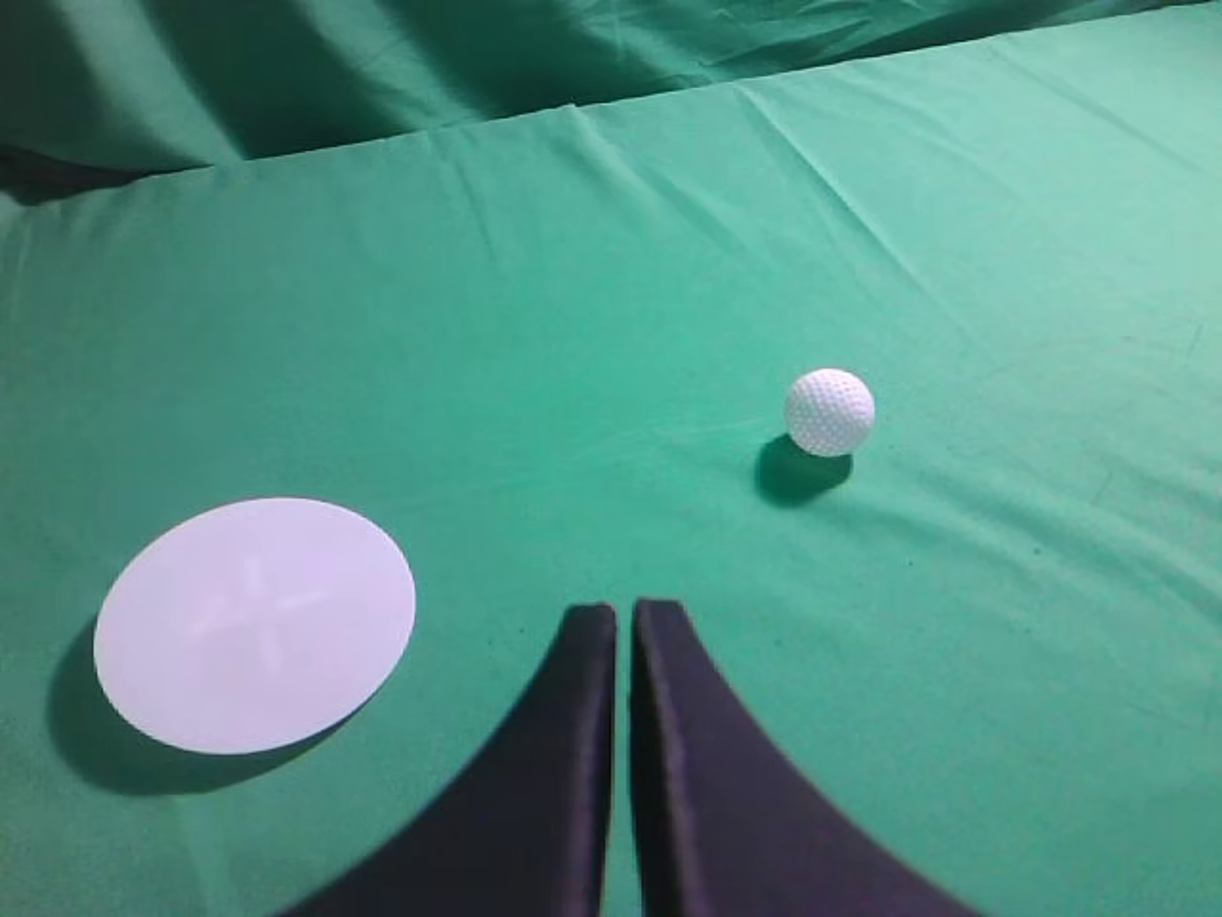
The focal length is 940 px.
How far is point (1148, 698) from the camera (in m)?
0.340
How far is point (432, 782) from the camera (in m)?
0.328
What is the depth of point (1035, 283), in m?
0.520
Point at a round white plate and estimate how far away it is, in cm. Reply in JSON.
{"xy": [264, 616], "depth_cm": 37.3}
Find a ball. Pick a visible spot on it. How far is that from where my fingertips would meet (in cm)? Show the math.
Where the fingertips would meet: at (628, 674), depth ≈ 12.0 cm
Ball: at (829, 405), depth ≈ 40.8 cm
Forward = object depth − fingertip depth = 40.8 − 12.0 = 28.8 cm
Right of the fingertips ≈ 9.3 cm
Down from the fingertips ≈ -4.1 cm
Distance = √(forward² + right² + down²) = √(28.8² + 9.3² + (-4.1)²) = 30.5 cm
